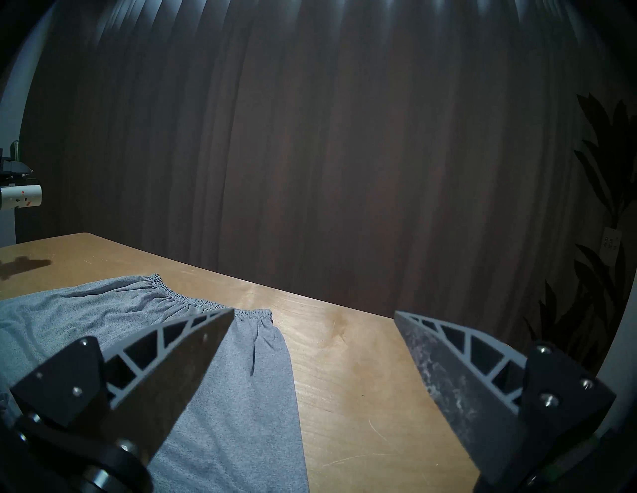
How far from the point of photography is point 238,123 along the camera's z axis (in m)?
1.152

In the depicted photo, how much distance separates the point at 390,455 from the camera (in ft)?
0.642

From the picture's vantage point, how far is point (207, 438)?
18.1 centimetres

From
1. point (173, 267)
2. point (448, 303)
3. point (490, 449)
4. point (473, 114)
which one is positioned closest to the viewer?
point (490, 449)

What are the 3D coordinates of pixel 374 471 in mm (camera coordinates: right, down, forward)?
(52, 197, 179)

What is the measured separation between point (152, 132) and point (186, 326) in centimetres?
163.7

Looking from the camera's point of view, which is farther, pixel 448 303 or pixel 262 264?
pixel 262 264

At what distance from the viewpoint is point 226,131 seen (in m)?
1.164

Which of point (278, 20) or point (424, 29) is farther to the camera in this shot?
point (278, 20)

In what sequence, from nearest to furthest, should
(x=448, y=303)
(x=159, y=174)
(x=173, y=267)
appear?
(x=173, y=267) → (x=448, y=303) → (x=159, y=174)

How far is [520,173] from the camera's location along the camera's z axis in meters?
0.845

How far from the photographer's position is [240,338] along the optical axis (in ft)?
1.056

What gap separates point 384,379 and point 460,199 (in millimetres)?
881

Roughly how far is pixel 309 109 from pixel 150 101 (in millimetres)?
986

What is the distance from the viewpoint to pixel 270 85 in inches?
43.03

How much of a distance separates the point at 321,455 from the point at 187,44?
69.80 inches

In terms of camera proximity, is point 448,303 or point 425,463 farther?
point 448,303

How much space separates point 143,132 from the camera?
1.285 meters

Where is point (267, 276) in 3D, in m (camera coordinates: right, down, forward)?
(-0.247, 0.163, 1.254)

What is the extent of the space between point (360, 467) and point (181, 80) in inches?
65.74

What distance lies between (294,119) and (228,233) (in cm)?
66.0

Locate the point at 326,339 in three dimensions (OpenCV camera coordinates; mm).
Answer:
(18, 147, 373)

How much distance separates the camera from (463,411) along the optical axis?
0.061m
